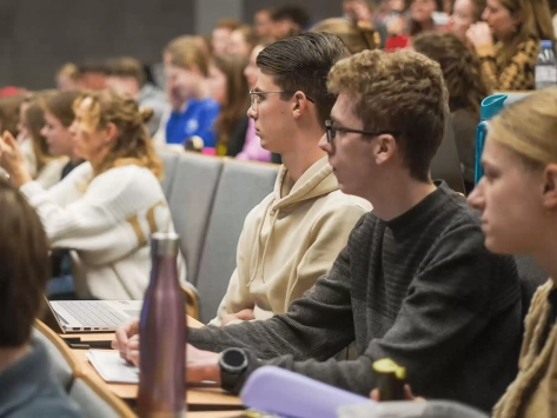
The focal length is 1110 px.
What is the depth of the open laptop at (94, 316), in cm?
265.4
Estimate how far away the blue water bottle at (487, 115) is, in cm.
243.4
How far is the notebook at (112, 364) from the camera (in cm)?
205.7
